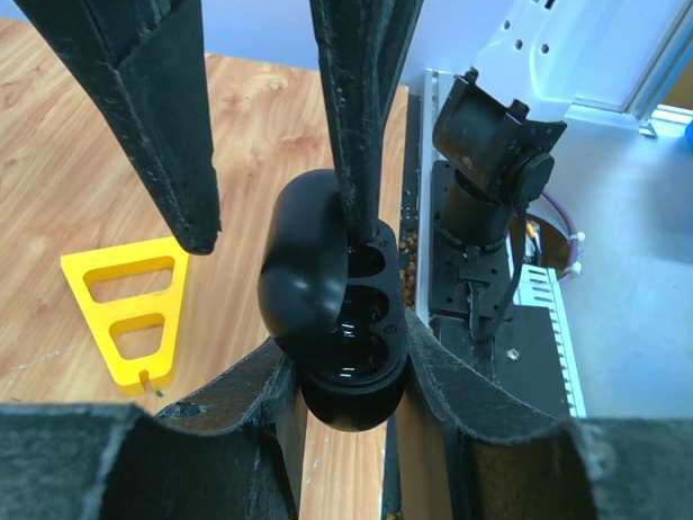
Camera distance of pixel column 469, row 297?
Around 40.0cm.
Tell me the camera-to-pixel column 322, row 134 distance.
Roughly 54.2cm.
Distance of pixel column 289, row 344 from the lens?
Close to 9.8cm.
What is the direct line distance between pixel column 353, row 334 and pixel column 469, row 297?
That's roughly 31.3cm.
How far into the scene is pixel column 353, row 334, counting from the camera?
I'd estimate 10.3cm.
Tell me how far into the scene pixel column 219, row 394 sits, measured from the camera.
The depth is 8.3cm.
